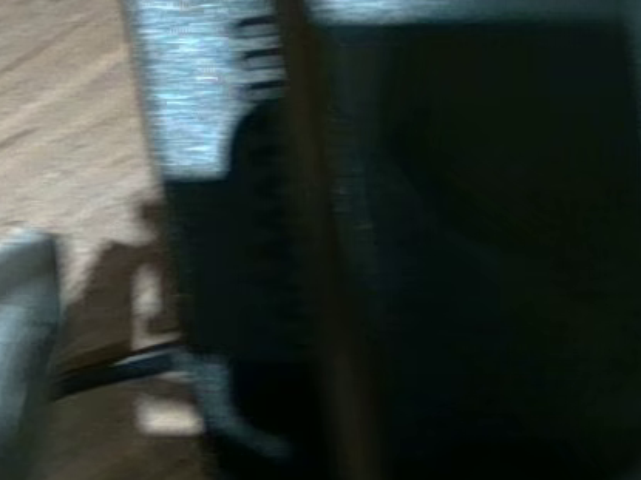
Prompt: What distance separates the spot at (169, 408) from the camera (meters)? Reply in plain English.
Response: The distance from the camera to the spot at (169, 408) is 0.175m.

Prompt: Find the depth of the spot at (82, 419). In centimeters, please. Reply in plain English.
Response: From where the picture was taken, the spot at (82, 419) is about 17.5cm away.

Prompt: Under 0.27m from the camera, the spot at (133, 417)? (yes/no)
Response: Yes

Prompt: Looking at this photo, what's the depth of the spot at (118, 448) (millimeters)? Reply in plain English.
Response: The spot at (118, 448) sits 176mm from the camera.

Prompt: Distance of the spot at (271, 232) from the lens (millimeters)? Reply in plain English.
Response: The camera is separated from the spot at (271, 232) by 136mm.

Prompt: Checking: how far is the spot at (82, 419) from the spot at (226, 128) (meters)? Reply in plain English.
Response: The estimated distance from the spot at (226, 128) to the spot at (82, 419) is 0.067m.

